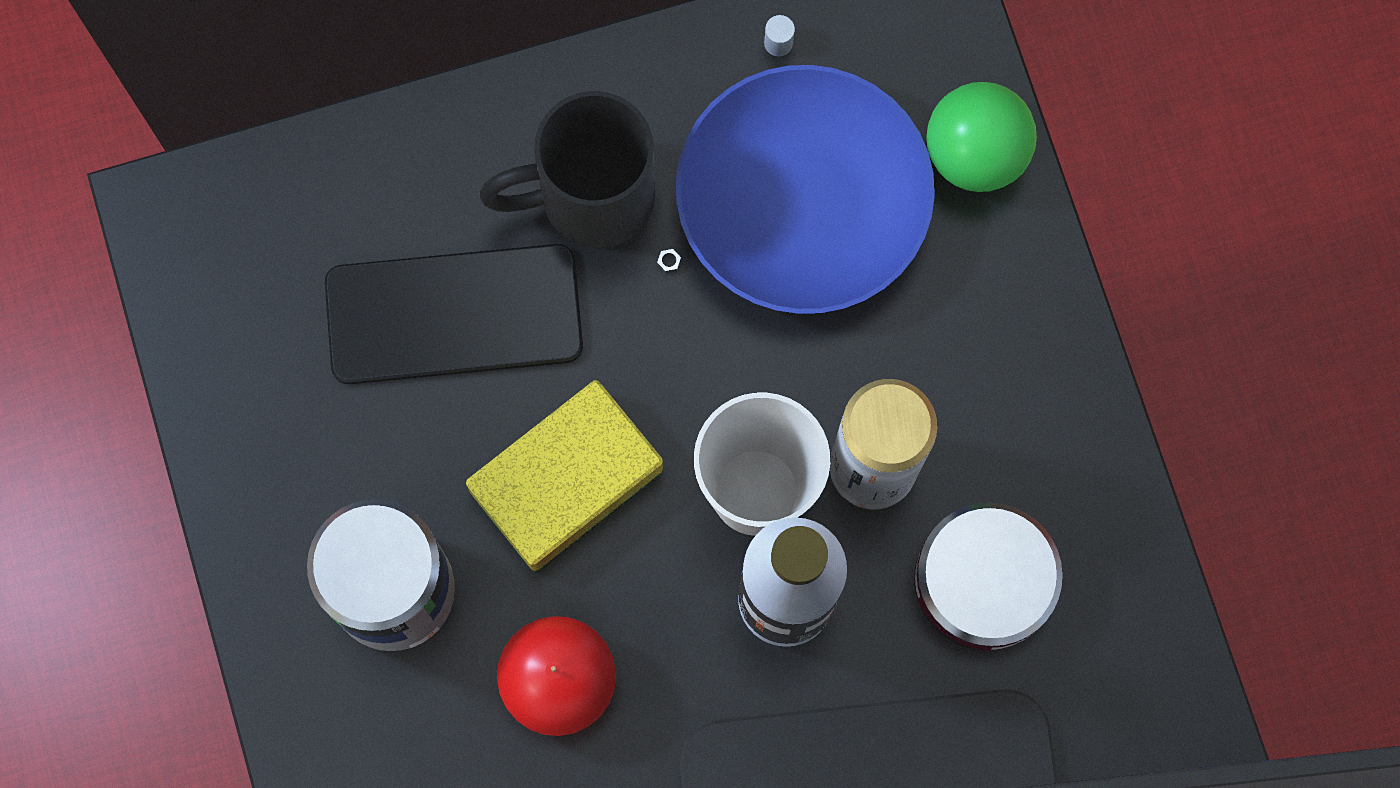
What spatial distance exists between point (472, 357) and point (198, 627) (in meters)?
0.704

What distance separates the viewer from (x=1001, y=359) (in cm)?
158.4

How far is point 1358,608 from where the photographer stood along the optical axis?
2191 millimetres

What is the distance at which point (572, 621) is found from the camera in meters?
1.503

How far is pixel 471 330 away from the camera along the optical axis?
1.577 m

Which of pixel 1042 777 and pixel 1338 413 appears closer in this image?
pixel 1042 777

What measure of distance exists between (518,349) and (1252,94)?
3.144 ft

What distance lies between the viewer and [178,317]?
62.43 inches

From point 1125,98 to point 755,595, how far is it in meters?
1.000

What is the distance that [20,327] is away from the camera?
223.2 cm

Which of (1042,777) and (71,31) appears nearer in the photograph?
(1042,777)

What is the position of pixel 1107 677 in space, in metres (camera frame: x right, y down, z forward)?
(0.243, 0.169, 1.544)

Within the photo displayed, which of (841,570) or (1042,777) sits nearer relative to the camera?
(841,570)

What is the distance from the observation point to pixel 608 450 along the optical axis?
1535mm

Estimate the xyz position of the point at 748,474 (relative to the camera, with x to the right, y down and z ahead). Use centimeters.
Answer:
(2.9, 4.9, 156.4)

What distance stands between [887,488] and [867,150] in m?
0.235

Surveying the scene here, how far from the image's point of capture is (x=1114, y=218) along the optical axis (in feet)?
7.416
